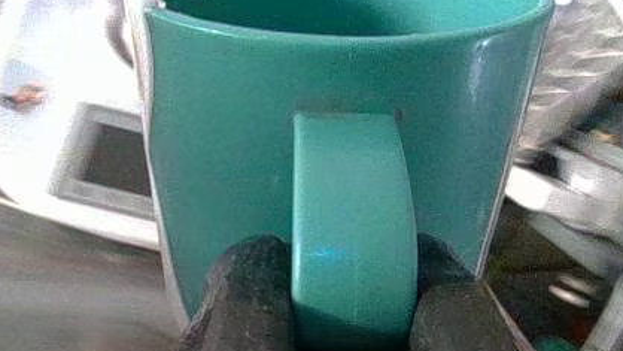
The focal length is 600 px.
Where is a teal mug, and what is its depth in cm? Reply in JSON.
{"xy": [336, 94], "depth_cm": 8.6}
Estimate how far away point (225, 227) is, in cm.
10.8
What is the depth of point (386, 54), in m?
0.084
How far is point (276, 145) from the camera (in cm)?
9.2
